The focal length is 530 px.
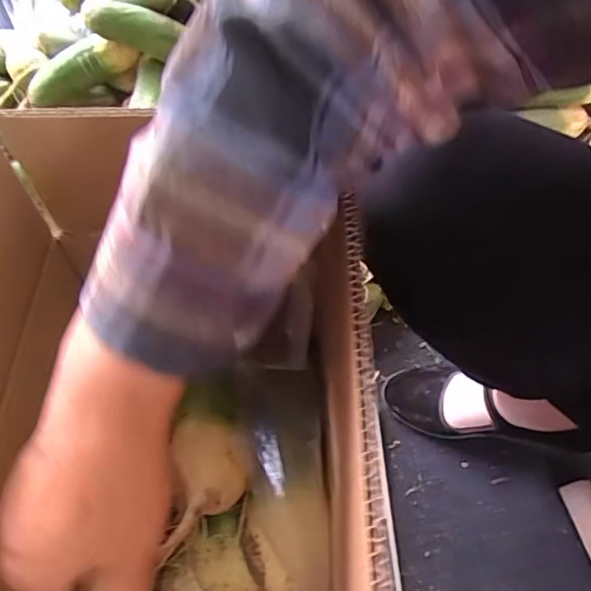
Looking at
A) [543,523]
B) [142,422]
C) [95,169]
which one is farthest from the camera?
[543,523]

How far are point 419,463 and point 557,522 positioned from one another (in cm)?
15.5

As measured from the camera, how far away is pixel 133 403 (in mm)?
199

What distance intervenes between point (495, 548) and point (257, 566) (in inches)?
13.57

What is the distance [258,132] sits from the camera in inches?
7.23

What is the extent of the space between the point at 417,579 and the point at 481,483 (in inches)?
5.03

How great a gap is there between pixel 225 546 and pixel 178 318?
250 millimetres

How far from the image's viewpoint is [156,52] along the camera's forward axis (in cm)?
72.3

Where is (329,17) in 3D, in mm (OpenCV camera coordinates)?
(11, -92, 176)

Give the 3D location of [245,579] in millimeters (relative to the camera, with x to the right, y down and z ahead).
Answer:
(-35, 200, 375)

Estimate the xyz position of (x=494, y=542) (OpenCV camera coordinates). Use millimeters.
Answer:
(213, 265, 572)

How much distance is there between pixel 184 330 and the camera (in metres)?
0.199

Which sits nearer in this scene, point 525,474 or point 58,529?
point 58,529

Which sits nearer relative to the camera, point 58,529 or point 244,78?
point 244,78

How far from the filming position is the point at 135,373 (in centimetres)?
19.7

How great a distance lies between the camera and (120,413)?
0.198 metres

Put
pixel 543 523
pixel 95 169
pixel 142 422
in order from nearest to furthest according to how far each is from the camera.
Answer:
1. pixel 142 422
2. pixel 95 169
3. pixel 543 523

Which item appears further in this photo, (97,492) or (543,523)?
(543,523)

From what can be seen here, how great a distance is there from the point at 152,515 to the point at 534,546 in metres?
0.501

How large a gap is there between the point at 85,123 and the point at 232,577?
31.1 centimetres

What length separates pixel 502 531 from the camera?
578 millimetres

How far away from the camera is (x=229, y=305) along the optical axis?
205 mm

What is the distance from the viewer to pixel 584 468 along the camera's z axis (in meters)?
0.614
